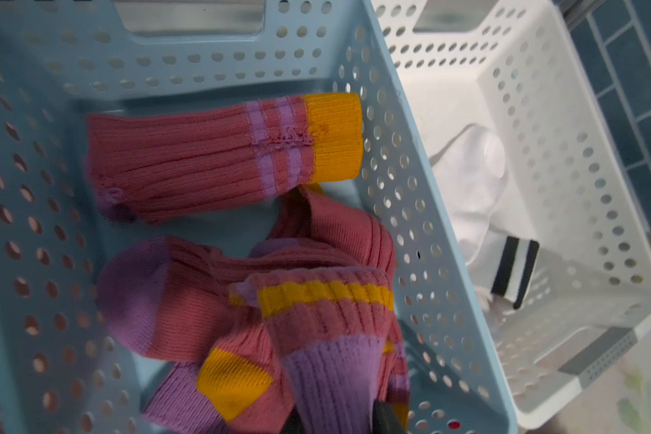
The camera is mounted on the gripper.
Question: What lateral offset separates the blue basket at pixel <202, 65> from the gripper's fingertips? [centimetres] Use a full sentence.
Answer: The off-center distance of the blue basket at pixel <202, 65> from the gripper centerline is 9.1 centimetres to the left.

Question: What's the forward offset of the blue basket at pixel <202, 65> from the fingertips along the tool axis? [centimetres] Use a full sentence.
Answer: Depth-wise, along the approach, the blue basket at pixel <202, 65> lies in front of the fingers by 14.3 centimetres.

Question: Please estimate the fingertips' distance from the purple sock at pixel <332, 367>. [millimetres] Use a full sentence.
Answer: Distance from the claw tips to the purple sock at pixel <332, 367> is estimated at 18 millimetres.

